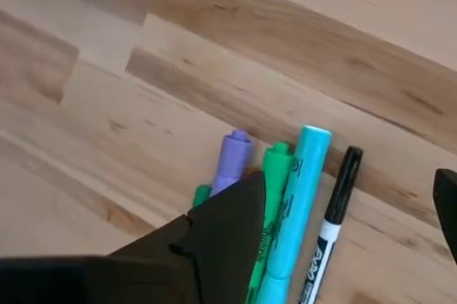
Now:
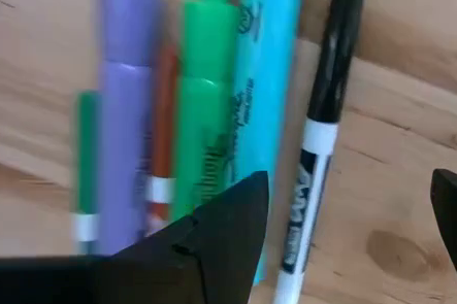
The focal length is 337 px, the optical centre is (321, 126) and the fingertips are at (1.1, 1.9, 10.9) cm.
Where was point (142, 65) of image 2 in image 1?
[236, 178]
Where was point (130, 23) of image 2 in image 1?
[234, 157]
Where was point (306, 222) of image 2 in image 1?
[316, 280]
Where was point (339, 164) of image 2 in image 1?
[341, 248]
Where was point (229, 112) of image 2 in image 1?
[279, 211]
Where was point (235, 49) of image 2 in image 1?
[287, 179]
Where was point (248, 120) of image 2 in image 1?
[288, 215]
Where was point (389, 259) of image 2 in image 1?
out of view
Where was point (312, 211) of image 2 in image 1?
[320, 274]
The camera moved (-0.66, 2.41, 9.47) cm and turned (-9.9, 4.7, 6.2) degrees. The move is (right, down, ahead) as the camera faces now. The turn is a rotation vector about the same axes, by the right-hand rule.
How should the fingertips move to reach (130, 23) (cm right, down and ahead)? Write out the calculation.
Same point in image 1: (234, 157)
Lens distortion: small
Corrected for the turn = (234, 157) rotated by (9.9, -4.7, -6.2) degrees = (205, 110)
Parallax in y = 110 - 23 = 87 px
Pixels from centre = 110 - 126 = -16 px
Depth = (focal length * move down - pixels from centre * move ahead) / parallax = (337 * 2.41 - (-16) * 9.47) / 87 = (812.17 - (-151.52)) / 87 = 963.69 / 87 = 11.1 cm
Right of the camera: about -6.4 cm
Down from the camera: about -3.5 cm
Offset = (right, down, depth) - fingertips = (-6.4, -3.5, 11.1) - (1.1, 1.9, 10.9) = (-7.5, -5.4, 0.2) cm
Would the fingertips close on that exact spot? no
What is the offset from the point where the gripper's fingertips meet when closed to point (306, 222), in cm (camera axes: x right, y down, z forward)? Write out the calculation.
Same point in image 1: (316, 280)
Lens distortion: small
Corrected for the turn = (316, 280) rotated by (9.9, -4.7, -6.2) degrees = (302, 216)
Parallax in y = 216 - 222 = -6 px, too small to triangulate
Depth: about 12.2 cm
Right of the camera = (x - centre x) * depth / focal length = (306 - 321) * 12.2 / 337 = -0.5 cm
Down from the camera = (y - centre y) * depth / focal length = (222 - 126) * 12.2 / 337 = 3.5 cm
Offset = (right, down, depth) - fingertips = (-0.5, 3.5, 12.2) - (1.1, 1.9, 10.9) = (-1.6, 1.6, 1.3) cm
Would the fingertips close on that exact spot? no
